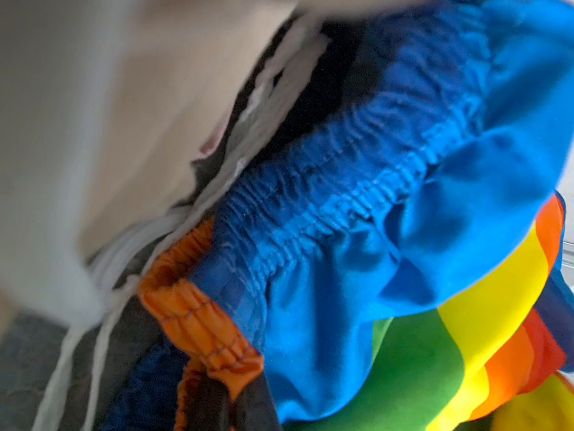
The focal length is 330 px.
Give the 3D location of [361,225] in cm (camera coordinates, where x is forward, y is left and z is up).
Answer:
(9.1, -1.9, -0.2)

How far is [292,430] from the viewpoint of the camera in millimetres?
109

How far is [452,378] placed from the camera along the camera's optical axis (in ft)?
0.409

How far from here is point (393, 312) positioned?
0.102 metres

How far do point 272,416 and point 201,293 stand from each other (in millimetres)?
28

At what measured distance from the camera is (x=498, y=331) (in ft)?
0.456

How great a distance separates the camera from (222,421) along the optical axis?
0.239 feet

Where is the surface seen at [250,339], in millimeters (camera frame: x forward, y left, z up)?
(79, 9, -27)

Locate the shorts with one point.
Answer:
[374,207]

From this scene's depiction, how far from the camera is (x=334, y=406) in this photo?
102mm

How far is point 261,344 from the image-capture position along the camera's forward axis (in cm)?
8.3

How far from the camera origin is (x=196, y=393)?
0.258 ft
